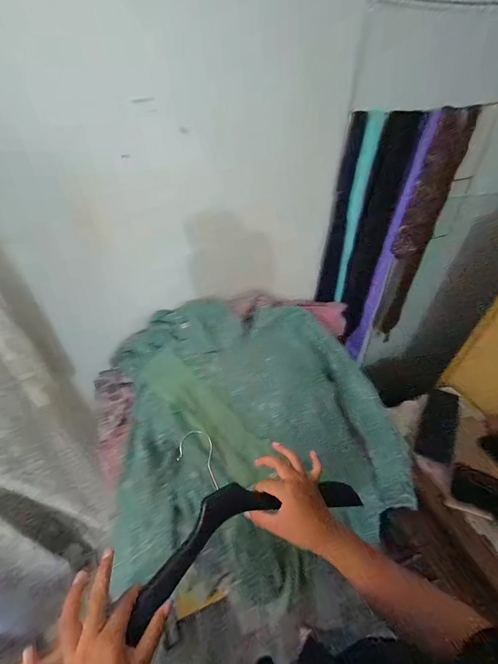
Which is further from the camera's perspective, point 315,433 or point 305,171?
point 305,171

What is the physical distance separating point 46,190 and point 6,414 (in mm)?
432

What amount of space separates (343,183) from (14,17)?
90.3 cm

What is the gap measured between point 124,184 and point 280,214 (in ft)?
1.339

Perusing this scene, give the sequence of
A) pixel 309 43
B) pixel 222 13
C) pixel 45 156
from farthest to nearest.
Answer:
1. pixel 222 13
2. pixel 309 43
3. pixel 45 156

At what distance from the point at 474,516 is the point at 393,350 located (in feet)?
1.905

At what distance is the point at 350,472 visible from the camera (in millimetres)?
637

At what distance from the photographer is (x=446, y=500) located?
2.389 feet

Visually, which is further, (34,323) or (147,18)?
(147,18)

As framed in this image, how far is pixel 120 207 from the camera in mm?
634

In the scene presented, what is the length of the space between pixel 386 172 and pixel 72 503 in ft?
3.929

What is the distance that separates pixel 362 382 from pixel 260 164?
651 millimetres

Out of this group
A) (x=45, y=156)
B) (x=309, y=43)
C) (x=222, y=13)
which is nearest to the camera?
(x=45, y=156)

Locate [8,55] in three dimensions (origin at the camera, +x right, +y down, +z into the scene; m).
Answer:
(-0.606, -0.699, 0.729)

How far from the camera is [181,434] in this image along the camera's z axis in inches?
24.83

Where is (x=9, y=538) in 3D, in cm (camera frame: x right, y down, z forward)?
(-56.2, 48.4, 67.6)

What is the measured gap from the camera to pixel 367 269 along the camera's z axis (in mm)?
938

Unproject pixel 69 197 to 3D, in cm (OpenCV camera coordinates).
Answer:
(-36.6, -27.3, 58.8)

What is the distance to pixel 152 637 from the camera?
0.309 meters

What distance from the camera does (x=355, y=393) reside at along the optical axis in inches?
28.30

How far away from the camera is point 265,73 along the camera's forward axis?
0.744 metres

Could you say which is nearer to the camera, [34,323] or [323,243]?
[34,323]

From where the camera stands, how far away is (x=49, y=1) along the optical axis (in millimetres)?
717
